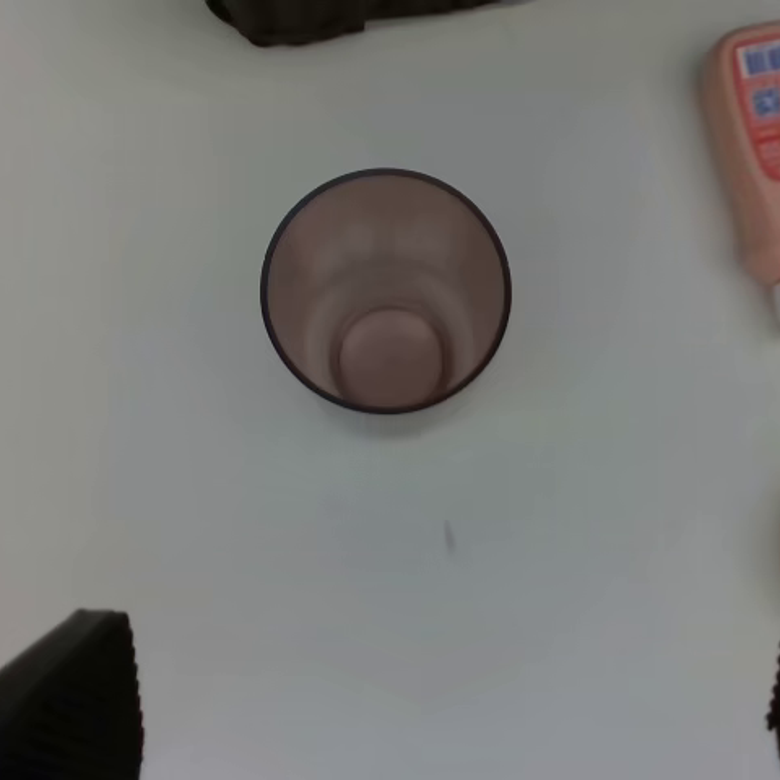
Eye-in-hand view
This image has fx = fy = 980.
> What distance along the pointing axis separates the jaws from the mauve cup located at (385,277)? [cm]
21.2 cm
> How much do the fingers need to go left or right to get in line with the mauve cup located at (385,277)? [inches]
left: 0.6 in
